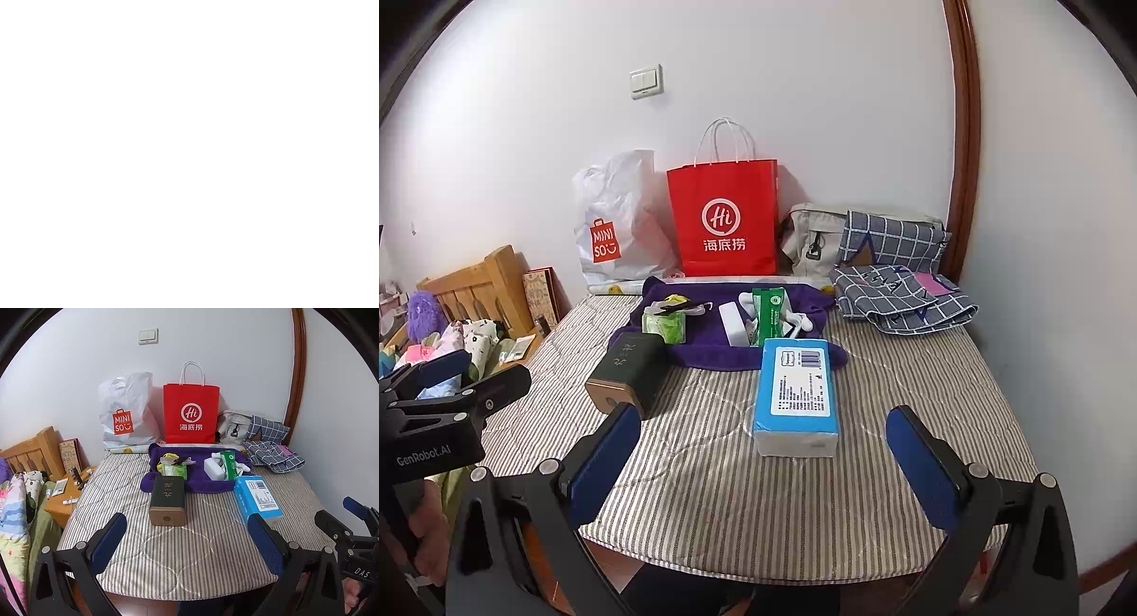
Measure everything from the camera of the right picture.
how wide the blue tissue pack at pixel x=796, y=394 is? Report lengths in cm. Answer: 9 cm
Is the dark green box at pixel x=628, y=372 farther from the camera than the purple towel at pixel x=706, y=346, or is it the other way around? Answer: the purple towel
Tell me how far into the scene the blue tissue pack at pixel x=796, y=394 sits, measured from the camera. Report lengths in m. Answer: 0.33 m
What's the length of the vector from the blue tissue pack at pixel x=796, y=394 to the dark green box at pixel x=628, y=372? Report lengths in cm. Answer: 22 cm
